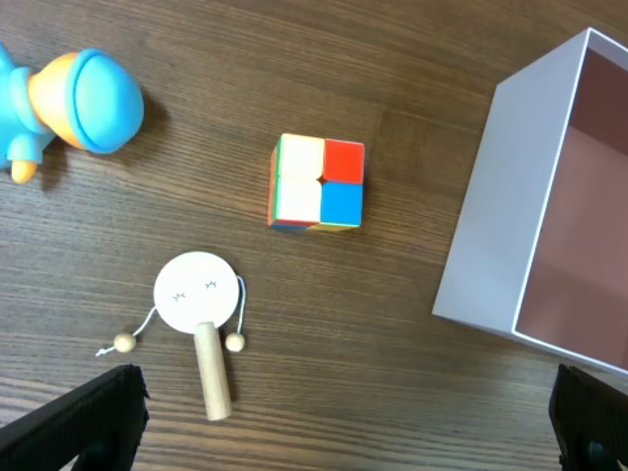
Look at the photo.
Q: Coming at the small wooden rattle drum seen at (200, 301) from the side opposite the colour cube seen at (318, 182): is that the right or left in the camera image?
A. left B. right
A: A
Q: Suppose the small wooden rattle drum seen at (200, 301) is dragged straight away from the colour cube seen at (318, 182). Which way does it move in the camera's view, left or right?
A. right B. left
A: B
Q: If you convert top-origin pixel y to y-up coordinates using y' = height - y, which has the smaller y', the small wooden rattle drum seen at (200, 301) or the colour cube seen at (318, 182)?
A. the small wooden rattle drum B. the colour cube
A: A
